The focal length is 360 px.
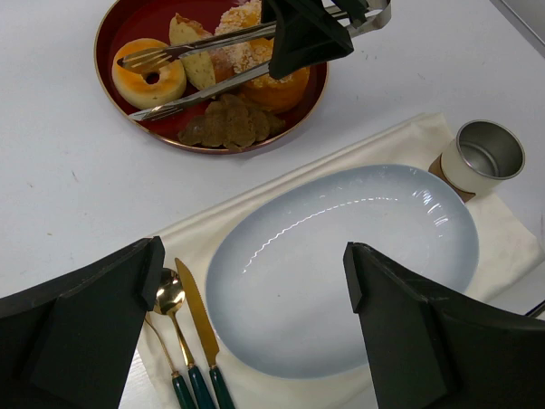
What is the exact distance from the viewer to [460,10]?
0.611 m

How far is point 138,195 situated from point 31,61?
0.773ft

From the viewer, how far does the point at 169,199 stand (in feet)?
1.324

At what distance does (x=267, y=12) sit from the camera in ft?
1.048

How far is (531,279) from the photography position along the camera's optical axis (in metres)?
0.440

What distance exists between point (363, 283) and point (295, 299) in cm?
25.4

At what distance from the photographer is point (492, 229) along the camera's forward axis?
0.443 m

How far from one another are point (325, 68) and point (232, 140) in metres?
0.186

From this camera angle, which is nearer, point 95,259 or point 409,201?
point 95,259

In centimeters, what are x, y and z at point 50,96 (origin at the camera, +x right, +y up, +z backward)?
(-27.4, 13.3, -43.0)

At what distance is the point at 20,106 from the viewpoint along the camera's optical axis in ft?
1.376

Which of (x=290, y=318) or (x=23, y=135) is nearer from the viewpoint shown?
(x=290, y=318)

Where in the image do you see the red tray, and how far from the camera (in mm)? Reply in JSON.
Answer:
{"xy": [140, 15], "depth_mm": 495}

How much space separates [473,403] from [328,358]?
0.306 meters

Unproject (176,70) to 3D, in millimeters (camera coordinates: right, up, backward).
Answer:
(-115, 160, -422)

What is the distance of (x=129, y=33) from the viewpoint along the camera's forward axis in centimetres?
48.0

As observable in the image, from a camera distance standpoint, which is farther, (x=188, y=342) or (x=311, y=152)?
(x=311, y=152)

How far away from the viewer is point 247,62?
15.38 inches
